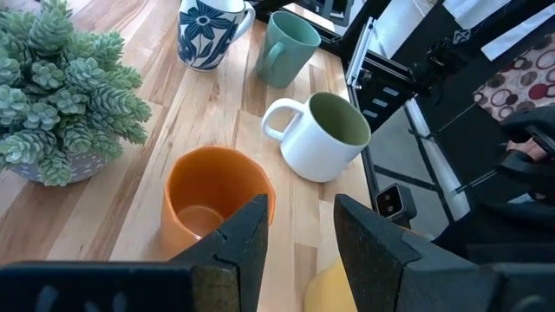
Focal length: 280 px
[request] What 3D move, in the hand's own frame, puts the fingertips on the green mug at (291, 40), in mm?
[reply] 7 millimeters to the right, 79 millimeters up, 362 millimeters forward.
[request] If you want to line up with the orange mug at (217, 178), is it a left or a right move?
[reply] Left.
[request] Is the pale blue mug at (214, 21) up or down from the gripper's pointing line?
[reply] Up.
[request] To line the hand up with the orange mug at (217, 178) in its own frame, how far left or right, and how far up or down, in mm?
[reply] 70 millimeters to the left, 55 millimeters down.
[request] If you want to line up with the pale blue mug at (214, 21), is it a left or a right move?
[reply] Left.
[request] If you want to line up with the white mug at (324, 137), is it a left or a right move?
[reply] Right.
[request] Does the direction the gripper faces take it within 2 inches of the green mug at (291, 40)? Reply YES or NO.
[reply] NO.
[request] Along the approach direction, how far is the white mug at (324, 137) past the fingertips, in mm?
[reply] ~231 millimeters.
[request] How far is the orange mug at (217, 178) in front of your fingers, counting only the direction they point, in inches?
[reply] ~5.9 inches.
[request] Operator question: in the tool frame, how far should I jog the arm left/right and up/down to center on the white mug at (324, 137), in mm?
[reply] 44 millimeters to the right, 36 millimeters down.
